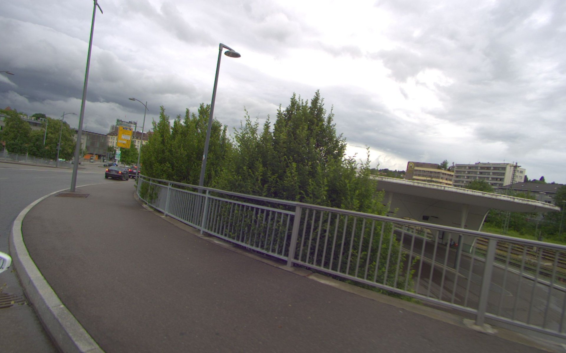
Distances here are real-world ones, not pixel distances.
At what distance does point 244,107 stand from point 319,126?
5.35 feet

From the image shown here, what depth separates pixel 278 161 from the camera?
5373 millimetres

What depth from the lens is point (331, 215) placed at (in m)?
4.26

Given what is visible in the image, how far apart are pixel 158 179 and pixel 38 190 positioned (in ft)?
25.5

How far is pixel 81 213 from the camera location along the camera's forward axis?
25.1ft

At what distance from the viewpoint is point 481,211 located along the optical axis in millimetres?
39603

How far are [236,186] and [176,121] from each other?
5538mm

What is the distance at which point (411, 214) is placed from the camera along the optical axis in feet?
170

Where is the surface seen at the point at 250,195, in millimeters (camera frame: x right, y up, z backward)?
(-621, -199, -5318)

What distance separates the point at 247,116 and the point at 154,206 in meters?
5.27

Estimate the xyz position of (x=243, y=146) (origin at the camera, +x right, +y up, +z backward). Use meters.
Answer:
(-0.82, 0.74, -5.89)

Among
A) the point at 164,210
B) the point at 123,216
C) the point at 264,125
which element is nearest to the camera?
the point at 264,125

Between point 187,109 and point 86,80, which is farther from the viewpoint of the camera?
point 86,80

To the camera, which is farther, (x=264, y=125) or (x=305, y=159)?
(x=264, y=125)

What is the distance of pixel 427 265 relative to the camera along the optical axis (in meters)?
30.0

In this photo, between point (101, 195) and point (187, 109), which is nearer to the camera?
point (187, 109)

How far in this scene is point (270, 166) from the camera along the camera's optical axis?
222 inches

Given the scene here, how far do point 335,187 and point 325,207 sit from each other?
0.43 meters

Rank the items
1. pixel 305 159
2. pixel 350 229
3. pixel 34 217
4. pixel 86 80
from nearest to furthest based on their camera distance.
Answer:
pixel 350 229
pixel 305 159
pixel 34 217
pixel 86 80

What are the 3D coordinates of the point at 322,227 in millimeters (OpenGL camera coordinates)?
(622, -686, -4749)

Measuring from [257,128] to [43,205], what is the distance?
22.3ft

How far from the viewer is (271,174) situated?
17.5 ft

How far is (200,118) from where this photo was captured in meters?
9.92
